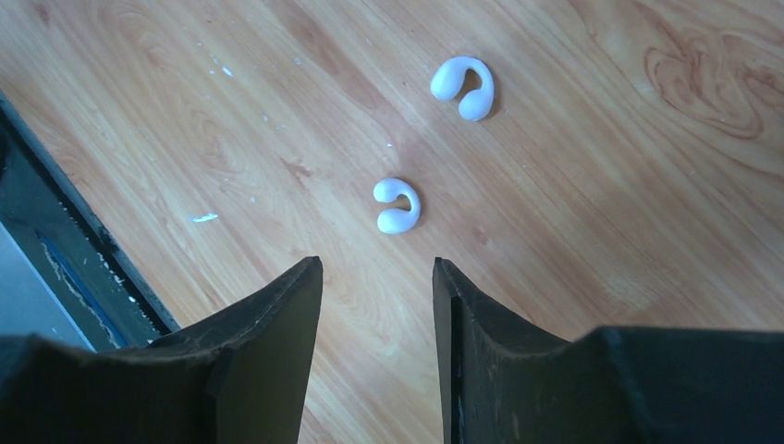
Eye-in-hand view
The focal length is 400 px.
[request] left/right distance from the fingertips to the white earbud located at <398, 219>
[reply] 1.1 cm to the right
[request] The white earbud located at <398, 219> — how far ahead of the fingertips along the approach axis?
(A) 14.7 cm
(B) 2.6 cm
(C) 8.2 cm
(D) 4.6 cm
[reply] D
